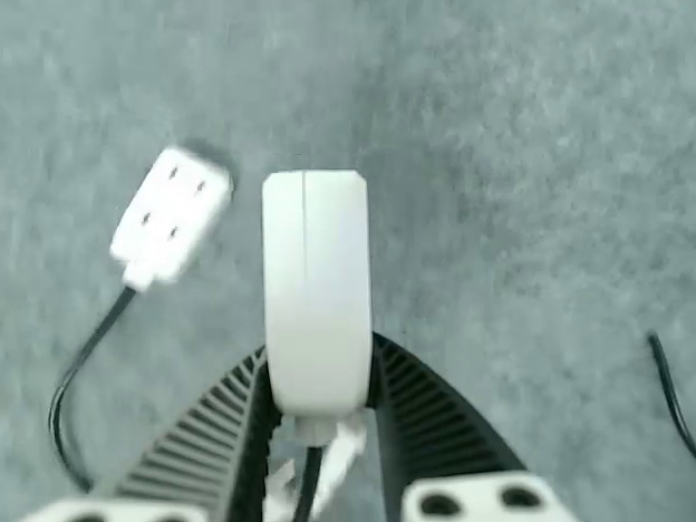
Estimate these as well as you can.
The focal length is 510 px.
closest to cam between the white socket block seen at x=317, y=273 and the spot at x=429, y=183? The white socket block seen at x=317, y=273.
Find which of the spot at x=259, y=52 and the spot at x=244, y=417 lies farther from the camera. The spot at x=259, y=52.
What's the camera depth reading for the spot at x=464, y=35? About 182 millimetres.
